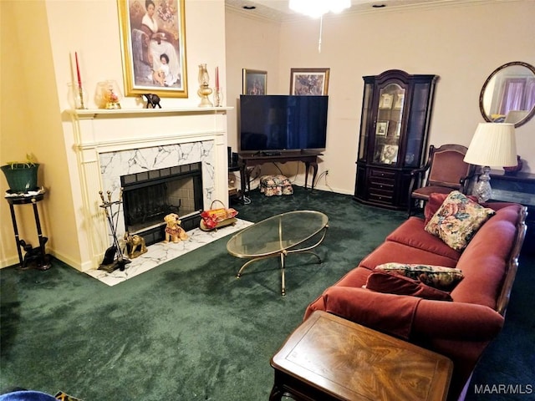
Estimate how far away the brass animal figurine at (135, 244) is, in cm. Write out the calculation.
Edge pixels: (132, 234), (132, 258)
Real size ≈ 24.2 cm
Size in pixels = 258 - 234 = 24 px
Focal length ≈ 350 px
Depth = focal length * real size / size in pixels = 350 * 24.2 / 24 = 352.9 cm
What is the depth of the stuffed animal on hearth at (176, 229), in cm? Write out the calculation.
Edge pixels: (175, 213), (175, 242)
Real size ≈ 31.7 cm
Size in pixels = 242 - 213 = 29 px
Depth = focal length * real size / size in pixels = 350 * 31.7 / 29 = 382.6 cm
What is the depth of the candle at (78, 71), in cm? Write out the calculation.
Edge pixels: (75, 51), (80, 87)
Real size ≈ 29.0 cm
Size in pixels = sqrt((80 - 75)^2 + (87 - 51)^2) = 36 px
Depth = focal length * real size / size in pixels = 350 * 29.0 / 36 = 281.9 cm
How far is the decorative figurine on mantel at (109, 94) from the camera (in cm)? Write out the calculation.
Edge pixels: (108, 80), (108, 109)
Real size ≈ 25.4 cm
Size in pixels = 109 - 80 = 29 px
Depth = focal length * real size / size in pixels = 350 * 25.4 / 29 = 306.6 cm
